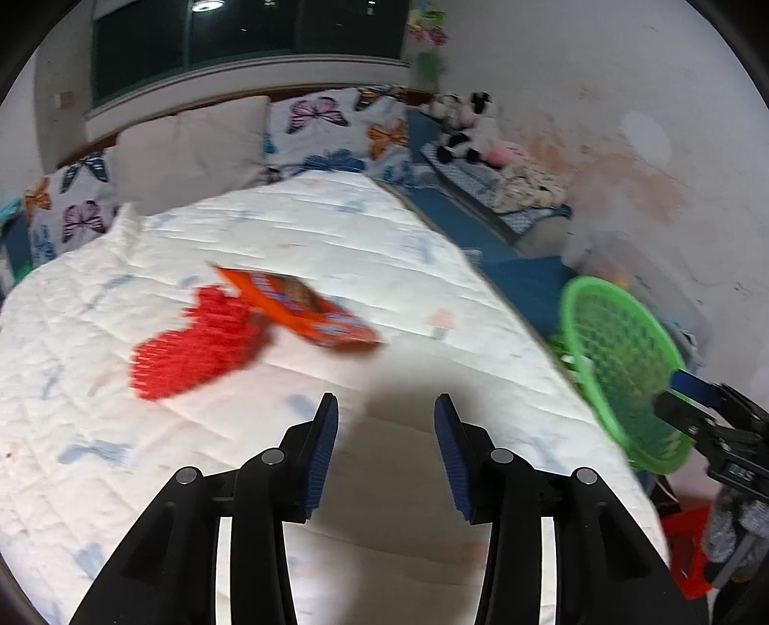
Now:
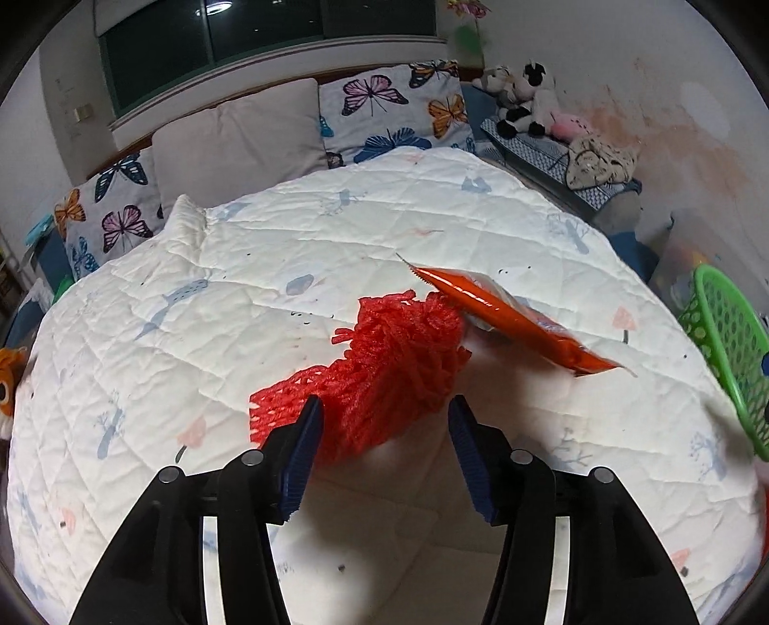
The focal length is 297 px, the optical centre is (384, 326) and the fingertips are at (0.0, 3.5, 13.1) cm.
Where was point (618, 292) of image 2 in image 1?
[446, 295]
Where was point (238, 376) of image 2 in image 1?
[135, 341]
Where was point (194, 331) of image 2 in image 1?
[116, 310]
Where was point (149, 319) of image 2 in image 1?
[89, 301]
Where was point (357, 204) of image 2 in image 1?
[249, 222]
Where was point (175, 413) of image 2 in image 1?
[94, 364]
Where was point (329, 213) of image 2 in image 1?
[227, 228]
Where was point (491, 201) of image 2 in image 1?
[357, 220]
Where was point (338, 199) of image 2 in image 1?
[238, 217]
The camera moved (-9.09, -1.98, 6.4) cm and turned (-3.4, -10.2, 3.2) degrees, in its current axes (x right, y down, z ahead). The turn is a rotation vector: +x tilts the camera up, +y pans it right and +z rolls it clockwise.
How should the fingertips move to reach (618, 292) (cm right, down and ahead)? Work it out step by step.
In image 1: (446, 295)
Lens distortion: too large to triangulate
Estimated depth ≈ 19.0 cm
Right of the camera ≈ 19.7 cm
Down from the camera ≈ -2.9 cm
Offset = (right, down, depth) - fingertips = (19.7, -2.9, 19.0) - (0.0, 3.5, 13.1) = (19.7, -6.4, 5.9) cm
Would the fingertips close on that exact spot? no
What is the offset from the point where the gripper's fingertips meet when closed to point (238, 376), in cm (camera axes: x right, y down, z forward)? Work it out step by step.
In image 1: (135, 341)
Lens distortion: too large to triangulate
Estimated depth ≈ 16.8 cm
Right of the camera ≈ -9.1 cm
Down from the camera ≈ 3.1 cm
Offset = (right, down, depth) - fingertips = (-9.1, 3.1, 16.8) - (0.0, 3.5, 13.1) = (-9.1, -0.4, 3.7) cm
Would the fingertips close on that exact spot? no
